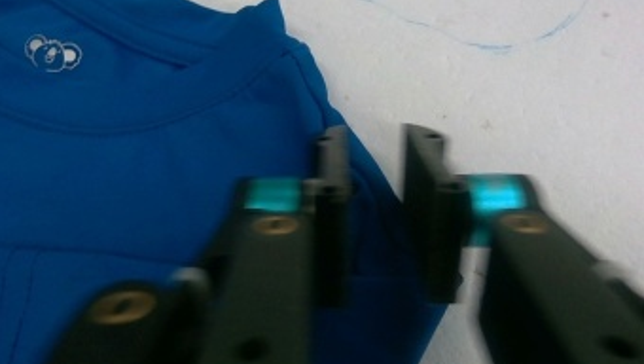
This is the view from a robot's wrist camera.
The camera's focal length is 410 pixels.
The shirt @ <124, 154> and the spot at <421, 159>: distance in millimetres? 82
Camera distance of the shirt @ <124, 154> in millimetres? 116
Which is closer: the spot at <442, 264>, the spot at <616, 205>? spot at <442, 264>
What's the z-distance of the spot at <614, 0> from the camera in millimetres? 133
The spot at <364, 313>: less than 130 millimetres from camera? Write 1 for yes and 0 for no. 1
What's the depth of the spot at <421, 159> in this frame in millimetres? 84
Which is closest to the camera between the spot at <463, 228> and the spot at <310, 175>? spot at <463, 228>
